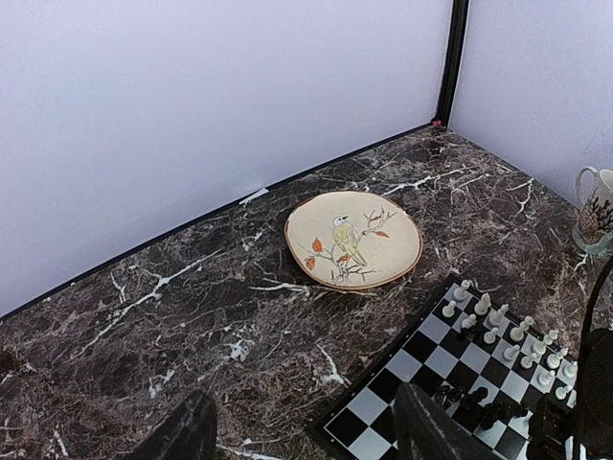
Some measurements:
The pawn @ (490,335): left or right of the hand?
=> Right for the pawn @ (490,335).
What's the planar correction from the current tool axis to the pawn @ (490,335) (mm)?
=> To line the gripper up with the pawn @ (490,335) in its own frame, it should move 229 millimetres to the right and 166 millimetres down.
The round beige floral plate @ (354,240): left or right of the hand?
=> Right for the round beige floral plate @ (354,240).
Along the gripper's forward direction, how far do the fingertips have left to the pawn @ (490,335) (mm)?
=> I'd say 196 millimetres.
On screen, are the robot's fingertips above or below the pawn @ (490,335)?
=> In the picture, the robot's fingertips are below the pawn @ (490,335).
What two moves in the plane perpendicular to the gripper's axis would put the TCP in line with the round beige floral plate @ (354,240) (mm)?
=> You'd move 78 millimetres to the right and 120 millimetres down.
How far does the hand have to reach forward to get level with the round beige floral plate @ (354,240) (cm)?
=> Approximately 37.3 centimetres.
